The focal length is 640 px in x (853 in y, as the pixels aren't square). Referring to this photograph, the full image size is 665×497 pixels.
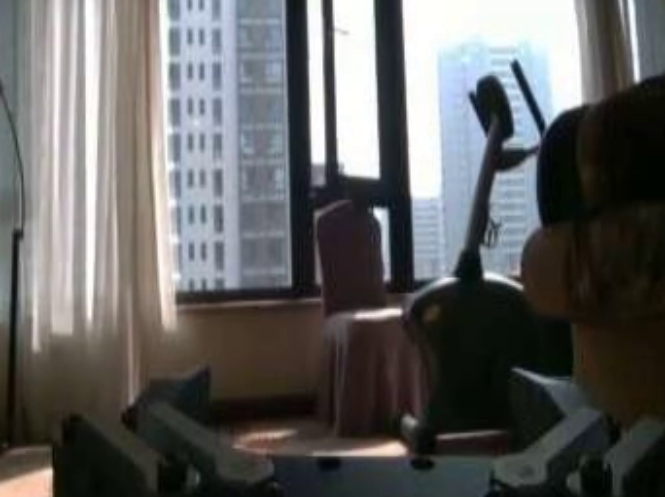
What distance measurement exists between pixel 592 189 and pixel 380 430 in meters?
1.56

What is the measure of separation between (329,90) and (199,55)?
0.81 m

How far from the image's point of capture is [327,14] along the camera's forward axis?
11.912 feet

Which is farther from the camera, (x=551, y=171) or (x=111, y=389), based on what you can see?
(x=111, y=389)

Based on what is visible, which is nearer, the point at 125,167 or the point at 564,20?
the point at 125,167

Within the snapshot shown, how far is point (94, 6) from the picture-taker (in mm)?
3450

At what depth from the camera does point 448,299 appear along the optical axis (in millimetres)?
2875

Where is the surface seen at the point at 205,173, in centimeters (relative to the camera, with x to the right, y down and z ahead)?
(-75.1, -33.6, 371.8)

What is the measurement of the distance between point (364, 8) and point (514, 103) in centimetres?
102.0

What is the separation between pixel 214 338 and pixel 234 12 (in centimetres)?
147.6

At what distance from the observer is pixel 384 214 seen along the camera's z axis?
3869 mm

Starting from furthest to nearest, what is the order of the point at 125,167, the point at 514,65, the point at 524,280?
the point at 125,167 → the point at 514,65 → the point at 524,280

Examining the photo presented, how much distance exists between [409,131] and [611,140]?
216.2 cm

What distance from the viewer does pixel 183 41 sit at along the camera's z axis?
3.73 metres

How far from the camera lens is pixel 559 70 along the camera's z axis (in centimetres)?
409.4

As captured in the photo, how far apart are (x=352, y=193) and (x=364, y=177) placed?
114 mm

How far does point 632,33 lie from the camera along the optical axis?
3955 millimetres

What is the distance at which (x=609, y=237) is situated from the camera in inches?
62.27

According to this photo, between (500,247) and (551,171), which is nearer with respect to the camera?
(551,171)

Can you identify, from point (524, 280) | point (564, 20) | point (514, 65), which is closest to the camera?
point (524, 280)

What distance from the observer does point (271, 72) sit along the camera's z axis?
3.82 meters

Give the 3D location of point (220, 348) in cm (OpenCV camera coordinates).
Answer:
(-60.8, 40.0, 348.4)

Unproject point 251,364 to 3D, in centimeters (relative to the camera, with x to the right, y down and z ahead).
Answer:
(-44.6, 47.1, 354.7)
